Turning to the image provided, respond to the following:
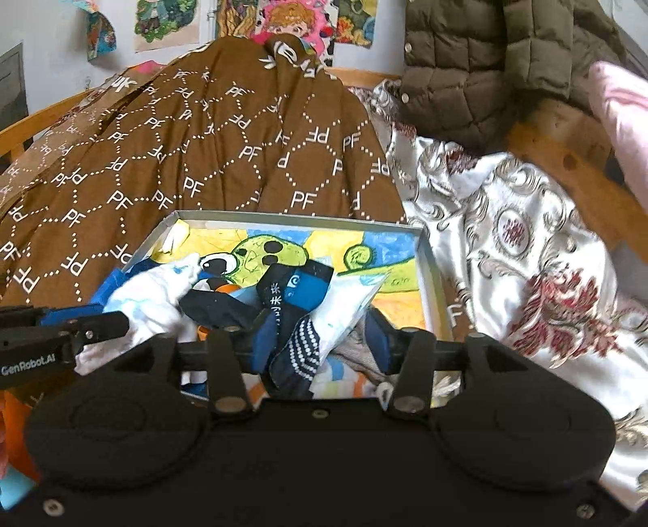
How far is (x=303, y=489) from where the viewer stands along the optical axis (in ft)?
0.126

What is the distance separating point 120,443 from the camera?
0.039 metres

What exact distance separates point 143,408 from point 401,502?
52 mm

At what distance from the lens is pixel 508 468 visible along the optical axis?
0.038 metres

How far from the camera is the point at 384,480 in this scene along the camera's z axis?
39mm

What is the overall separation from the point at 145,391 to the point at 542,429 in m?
0.086

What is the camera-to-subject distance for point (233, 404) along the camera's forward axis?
5.8 cm

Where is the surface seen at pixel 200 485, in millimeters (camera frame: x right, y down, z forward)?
(-22, 37, 37)

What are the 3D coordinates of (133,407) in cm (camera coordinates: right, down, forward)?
(-4.1, 3.0, 4.8)

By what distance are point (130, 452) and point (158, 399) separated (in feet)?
0.050

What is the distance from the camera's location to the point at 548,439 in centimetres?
4.1

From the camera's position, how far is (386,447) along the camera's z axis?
4.6 centimetres

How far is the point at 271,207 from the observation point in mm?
409

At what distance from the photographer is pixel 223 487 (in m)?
0.037

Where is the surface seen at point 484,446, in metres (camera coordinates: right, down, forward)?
(0.029, 0.034, 0.044)
